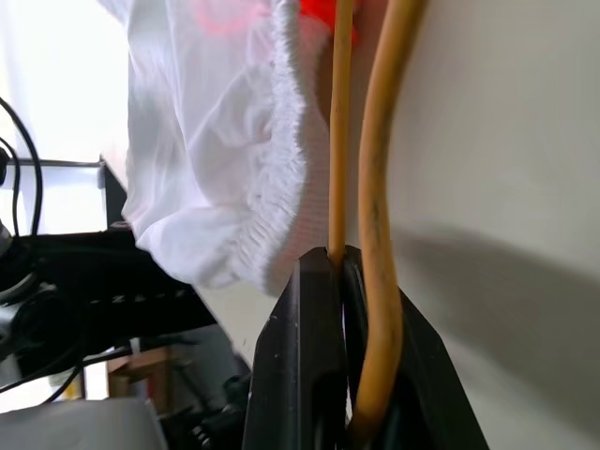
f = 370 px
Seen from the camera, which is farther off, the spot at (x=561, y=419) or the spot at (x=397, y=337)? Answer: spot at (x=561, y=419)
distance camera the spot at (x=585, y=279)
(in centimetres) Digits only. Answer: 7.7
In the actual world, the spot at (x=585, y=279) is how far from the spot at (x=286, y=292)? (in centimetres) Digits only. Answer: 6.3
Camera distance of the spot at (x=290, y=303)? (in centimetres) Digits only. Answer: 6.9
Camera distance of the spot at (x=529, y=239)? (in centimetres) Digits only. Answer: 8.4
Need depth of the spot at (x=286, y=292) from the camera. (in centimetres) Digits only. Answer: 7.3
